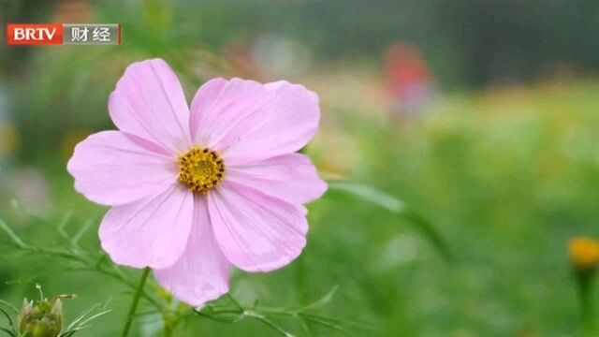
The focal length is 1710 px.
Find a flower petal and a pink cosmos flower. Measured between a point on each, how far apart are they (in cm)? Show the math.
Flower petal: pixel (197, 264), depth ≈ 47.6 cm
Pink cosmos flower: pixel (202, 177), depth ≈ 48.3 cm
Offset in the image plane ≈ 2.4 cm
Depth offset = 48.3 - 47.6 = 0.7 cm
Straight-line distance = √(offset in the image plane² + depth offset²) = √(2.4² + 0.7²) = 2.5 cm
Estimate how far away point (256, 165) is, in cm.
49.1
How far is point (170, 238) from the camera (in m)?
0.472
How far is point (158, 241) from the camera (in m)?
0.470
